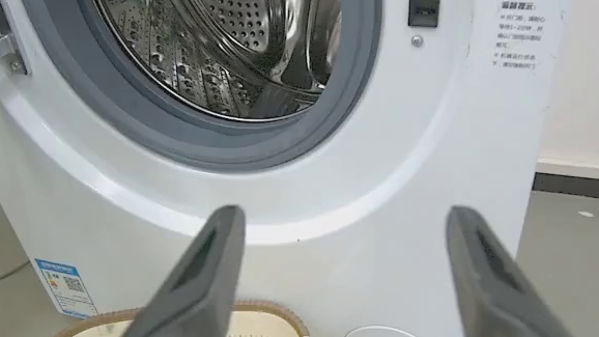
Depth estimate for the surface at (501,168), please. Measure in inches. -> 15.9 inches
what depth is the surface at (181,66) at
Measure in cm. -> 80.9 centimetres
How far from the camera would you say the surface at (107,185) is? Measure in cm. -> 59.4 centimetres
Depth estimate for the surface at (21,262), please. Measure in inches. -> 37.2 inches
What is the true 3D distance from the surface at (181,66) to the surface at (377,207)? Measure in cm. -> 46.5 centimetres
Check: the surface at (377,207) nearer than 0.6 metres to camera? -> Yes
